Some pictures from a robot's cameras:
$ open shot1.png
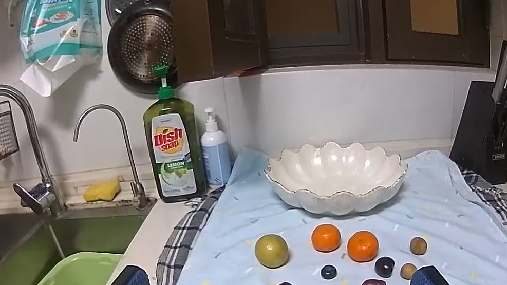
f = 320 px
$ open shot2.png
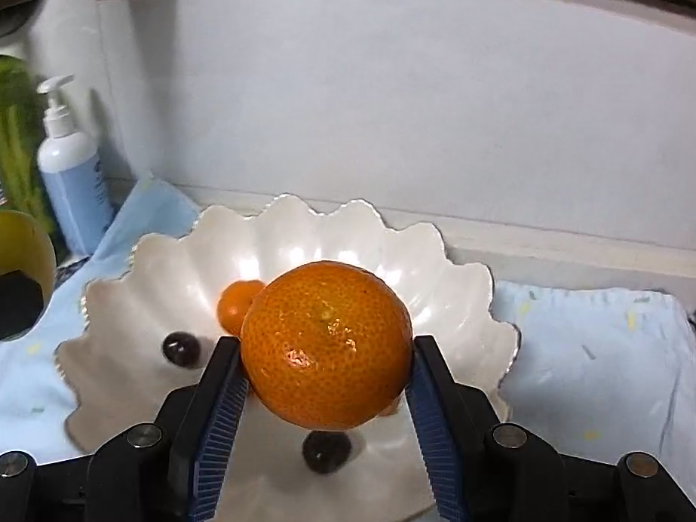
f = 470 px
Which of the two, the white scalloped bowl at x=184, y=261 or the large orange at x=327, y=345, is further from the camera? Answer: white scalloped bowl
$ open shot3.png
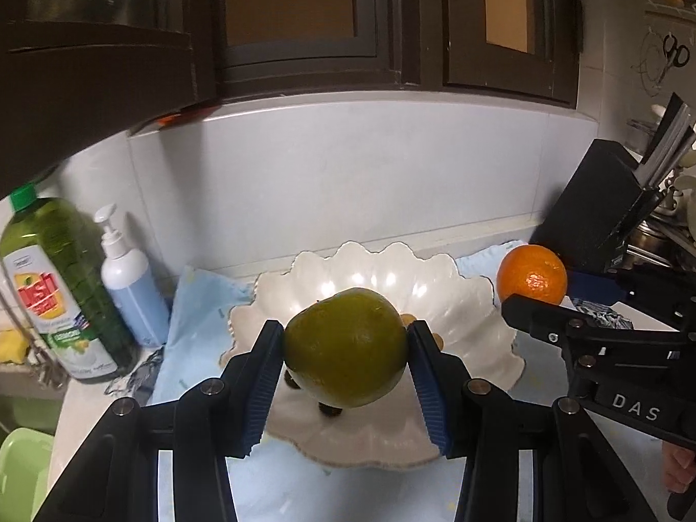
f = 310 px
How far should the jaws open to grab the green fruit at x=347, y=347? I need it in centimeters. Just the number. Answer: 4.5
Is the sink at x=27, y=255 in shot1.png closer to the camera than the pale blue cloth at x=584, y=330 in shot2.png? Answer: no
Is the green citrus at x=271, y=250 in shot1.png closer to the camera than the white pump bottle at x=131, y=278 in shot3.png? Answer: no
